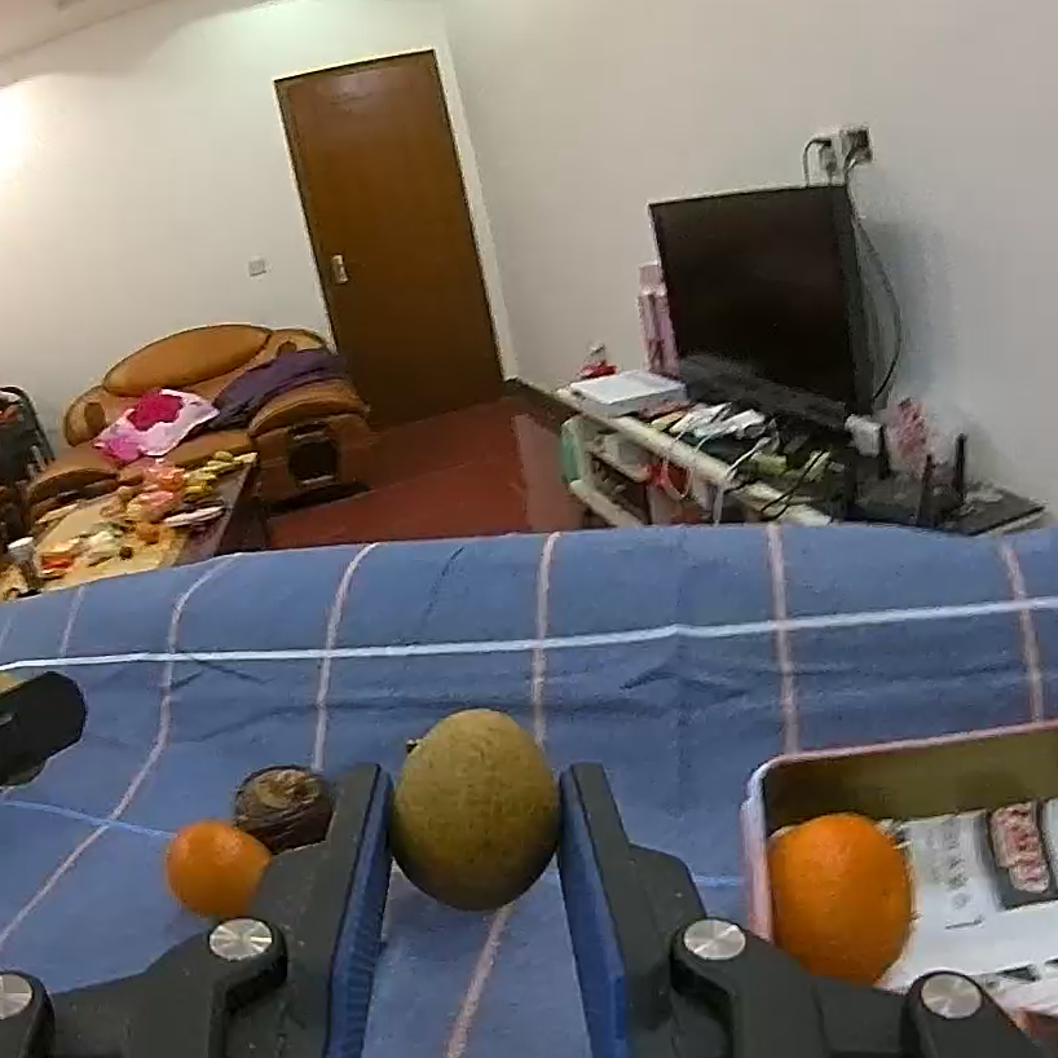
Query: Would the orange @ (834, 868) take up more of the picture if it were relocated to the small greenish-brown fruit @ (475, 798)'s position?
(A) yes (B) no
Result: (A)
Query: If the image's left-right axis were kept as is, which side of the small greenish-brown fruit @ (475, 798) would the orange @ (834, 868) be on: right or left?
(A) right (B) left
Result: (A)
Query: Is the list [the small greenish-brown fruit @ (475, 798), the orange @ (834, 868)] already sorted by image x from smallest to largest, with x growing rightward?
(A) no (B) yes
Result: (B)
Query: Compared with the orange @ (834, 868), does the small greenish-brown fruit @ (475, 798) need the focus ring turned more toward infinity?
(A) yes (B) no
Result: (B)
